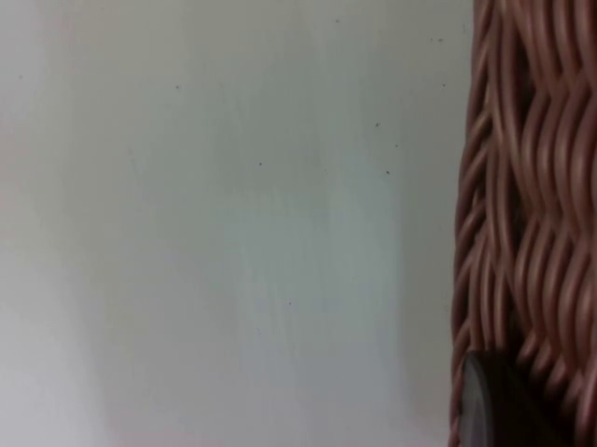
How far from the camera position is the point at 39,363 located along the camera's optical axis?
0.671 feet

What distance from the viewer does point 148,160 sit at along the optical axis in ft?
0.684

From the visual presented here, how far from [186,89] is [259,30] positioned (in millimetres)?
36

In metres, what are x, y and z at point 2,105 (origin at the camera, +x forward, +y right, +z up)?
(0.189, -0.098, 0.042)

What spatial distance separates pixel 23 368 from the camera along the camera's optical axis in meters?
0.203

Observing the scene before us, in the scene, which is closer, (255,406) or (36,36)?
(36,36)

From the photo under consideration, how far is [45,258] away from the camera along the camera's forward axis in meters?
0.200

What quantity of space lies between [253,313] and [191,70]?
0.318 ft

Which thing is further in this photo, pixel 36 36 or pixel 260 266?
pixel 260 266

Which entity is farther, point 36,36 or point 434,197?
point 434,197

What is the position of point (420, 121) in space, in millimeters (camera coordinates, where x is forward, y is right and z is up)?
(246, 51, 48)

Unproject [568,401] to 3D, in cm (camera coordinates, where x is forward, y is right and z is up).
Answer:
(11.6, 5.3, -3.4)

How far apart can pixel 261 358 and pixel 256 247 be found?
47 mm

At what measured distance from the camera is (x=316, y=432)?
25.2cm

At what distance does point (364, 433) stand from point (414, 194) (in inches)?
4.37

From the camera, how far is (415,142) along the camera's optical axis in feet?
0.810

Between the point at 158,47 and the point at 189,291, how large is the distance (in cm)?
9.1

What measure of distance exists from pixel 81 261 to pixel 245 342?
0.071m

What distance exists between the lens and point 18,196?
194mm

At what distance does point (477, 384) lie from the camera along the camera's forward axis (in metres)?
0.124

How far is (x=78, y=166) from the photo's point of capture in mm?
200
